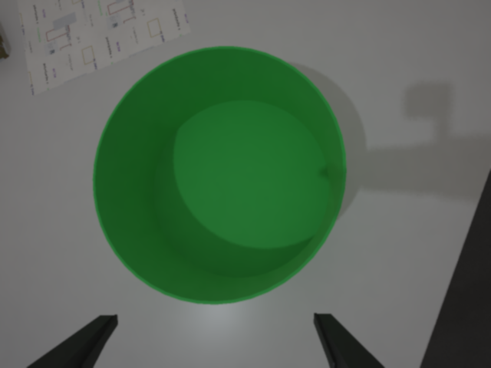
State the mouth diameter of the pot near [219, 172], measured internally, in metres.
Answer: 0.25 m
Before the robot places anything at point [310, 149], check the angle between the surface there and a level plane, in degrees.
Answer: 0°
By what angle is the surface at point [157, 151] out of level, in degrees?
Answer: 89°
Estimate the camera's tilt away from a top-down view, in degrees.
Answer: 13°
